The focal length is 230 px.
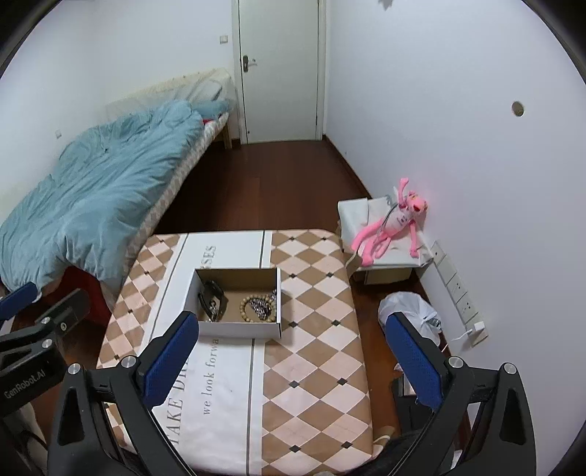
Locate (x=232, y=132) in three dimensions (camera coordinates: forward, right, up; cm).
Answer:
(222.5, -64.9, 130.3)

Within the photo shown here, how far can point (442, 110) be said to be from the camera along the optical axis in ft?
1.882

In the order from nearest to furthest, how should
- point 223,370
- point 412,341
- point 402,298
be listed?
point 412,341
point 223,370
point 402,298

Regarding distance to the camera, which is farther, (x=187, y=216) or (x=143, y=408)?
(x=187, y=216)

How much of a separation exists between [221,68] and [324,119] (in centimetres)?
126.1

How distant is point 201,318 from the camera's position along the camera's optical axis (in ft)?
1.394

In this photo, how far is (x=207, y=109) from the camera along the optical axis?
157.3 cm

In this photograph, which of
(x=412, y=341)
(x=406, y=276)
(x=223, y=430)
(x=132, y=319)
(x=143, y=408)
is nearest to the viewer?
(x=143, y=408)

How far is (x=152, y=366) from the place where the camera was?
0.205ft

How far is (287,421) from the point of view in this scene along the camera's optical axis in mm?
291

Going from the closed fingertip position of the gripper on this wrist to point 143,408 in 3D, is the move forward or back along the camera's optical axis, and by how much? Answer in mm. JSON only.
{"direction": "back", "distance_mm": 86}

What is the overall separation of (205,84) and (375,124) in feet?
5.496

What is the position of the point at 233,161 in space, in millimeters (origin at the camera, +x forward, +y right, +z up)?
(2003, -553, 837)

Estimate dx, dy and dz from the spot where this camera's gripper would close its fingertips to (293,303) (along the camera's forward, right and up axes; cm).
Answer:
(32.8, 0.4, -7.6)

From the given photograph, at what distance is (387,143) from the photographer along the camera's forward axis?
1.054m

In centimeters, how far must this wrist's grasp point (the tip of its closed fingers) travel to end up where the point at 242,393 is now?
30.0

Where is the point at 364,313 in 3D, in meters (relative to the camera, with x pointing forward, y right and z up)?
(0.899, 0.315, -0.276)

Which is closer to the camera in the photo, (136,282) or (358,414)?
(358,414)

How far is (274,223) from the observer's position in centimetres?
133.9

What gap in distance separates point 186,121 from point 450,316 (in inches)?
69.89

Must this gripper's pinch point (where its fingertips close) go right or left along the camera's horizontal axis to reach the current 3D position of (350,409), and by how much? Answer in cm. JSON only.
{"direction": "right", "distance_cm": 9.8}

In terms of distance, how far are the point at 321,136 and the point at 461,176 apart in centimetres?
208.4

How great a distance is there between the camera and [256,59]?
1643 mm

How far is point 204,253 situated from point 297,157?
5.698 feet

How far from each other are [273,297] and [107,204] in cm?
55.8

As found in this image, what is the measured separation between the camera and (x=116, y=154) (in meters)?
1.022

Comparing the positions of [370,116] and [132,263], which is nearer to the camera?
[132,263]
